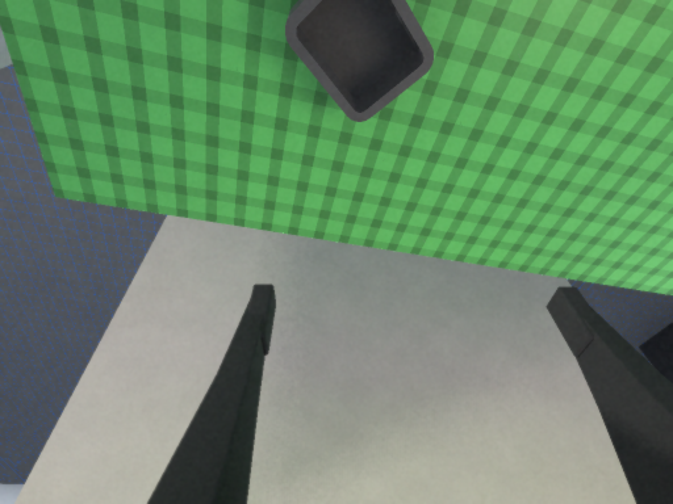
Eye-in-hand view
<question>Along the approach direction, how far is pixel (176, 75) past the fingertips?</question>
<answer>Depth-wise, along the approach, pixel (176, 75) lies in front of the fingers by 267 mm.</answer>
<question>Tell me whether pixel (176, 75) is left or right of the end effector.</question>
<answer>Measured against the claw, pixel (176, 75) lies left.</answer>
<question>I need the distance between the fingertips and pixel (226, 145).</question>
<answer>Pixel (226, 145) sits 308 mm from the gripper's fingertips.</answer>
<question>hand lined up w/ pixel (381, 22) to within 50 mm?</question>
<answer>yes</answer>
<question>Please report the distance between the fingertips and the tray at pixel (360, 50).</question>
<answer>The gap from the gripper tips to the tray is around 269 mm.</answer>
